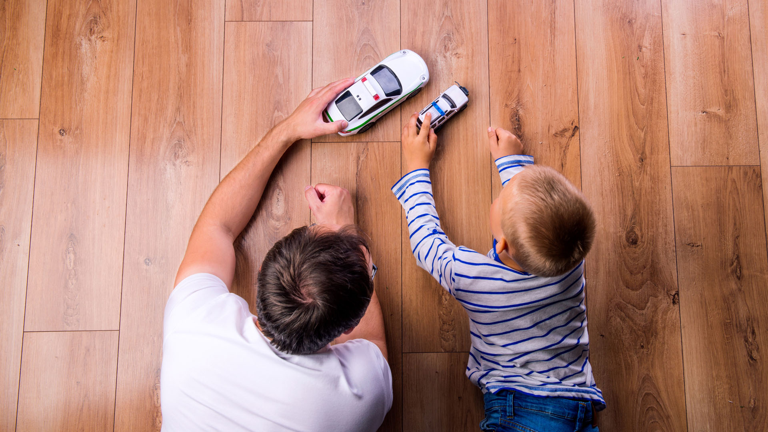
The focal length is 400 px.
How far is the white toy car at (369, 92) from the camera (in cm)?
99.7
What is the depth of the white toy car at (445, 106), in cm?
100.6
